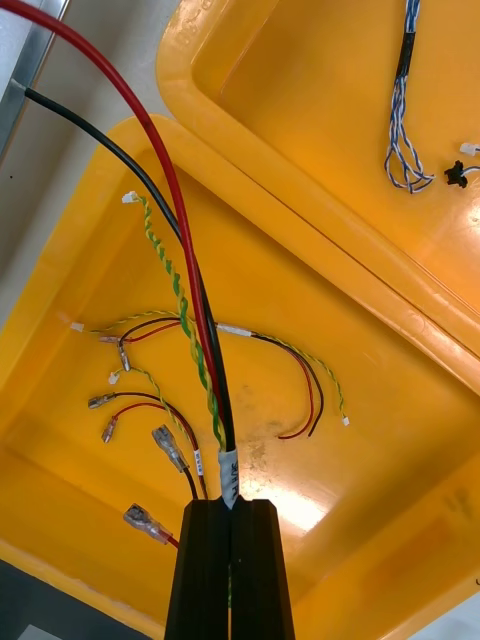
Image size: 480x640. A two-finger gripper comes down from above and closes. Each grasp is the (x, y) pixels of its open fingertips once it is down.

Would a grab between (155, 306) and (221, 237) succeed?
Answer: Yes

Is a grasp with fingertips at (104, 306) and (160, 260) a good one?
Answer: No

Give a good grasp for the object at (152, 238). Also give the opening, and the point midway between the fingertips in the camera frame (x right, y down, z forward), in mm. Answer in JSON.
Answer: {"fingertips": [[152, 272], [193, 235]], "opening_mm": 26, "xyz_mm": [-27, -30, 182]}

